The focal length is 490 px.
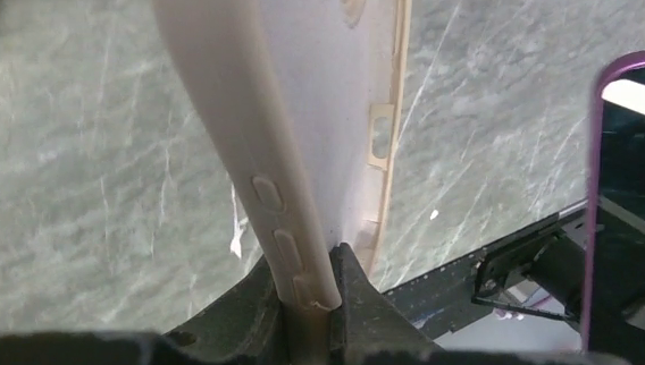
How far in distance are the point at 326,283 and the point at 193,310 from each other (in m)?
0.252

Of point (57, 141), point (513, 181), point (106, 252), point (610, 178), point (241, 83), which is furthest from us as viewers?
point (513, 181)

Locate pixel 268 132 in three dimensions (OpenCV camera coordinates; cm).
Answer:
(-0.8, -0.7, 7.0)

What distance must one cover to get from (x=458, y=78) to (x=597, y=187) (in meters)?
0.189

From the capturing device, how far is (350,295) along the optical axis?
0.099 m

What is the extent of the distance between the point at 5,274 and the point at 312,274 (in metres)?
0.218

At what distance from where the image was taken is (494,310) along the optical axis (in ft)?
1.898

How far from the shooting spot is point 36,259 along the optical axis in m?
0.249

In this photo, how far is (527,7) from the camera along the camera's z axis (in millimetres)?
336

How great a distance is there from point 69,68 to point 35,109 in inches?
0.91

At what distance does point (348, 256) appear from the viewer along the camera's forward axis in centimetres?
12.6

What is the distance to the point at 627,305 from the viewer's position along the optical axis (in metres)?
0.190

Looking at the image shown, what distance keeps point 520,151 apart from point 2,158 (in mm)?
381

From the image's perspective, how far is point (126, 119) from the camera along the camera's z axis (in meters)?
0.235

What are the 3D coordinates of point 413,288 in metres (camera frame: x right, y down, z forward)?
(0.087, 0.100, 0.459)

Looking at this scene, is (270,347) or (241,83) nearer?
(241,83)

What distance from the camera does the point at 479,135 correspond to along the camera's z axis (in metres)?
0.387

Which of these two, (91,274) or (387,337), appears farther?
(91,274)

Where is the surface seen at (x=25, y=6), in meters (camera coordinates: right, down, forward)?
(-0.114, -0.068, 0.192)

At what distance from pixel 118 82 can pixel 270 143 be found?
7.06 inches

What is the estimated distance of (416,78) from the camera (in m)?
0.317

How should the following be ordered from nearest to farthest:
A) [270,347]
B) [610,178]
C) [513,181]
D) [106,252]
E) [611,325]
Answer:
[270,347]
[610,178]
[611,325]
[106,252]
[513,181]
